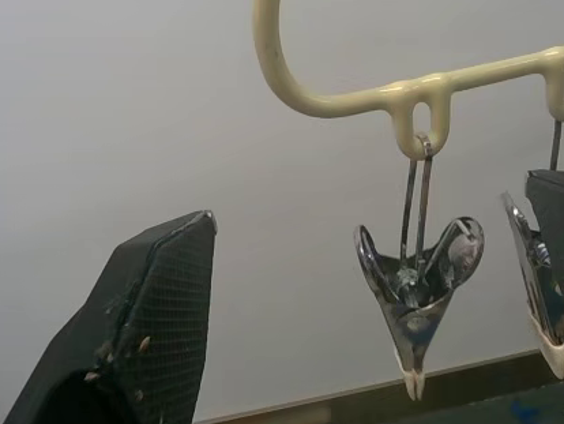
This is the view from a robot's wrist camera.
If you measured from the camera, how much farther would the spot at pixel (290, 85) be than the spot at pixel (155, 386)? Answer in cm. 2.8 cm.
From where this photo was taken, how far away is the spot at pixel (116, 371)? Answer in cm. 6.6 cm.
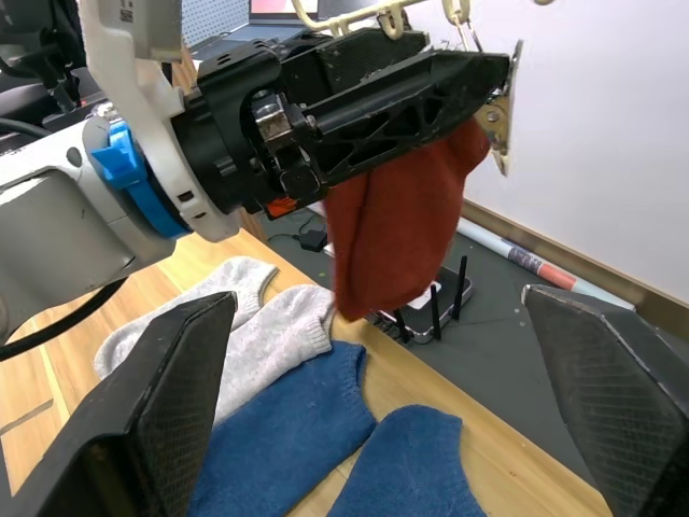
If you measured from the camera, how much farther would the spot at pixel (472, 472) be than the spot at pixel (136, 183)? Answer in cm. 11.9 cm.
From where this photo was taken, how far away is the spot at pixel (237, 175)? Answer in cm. 14.1 cm.
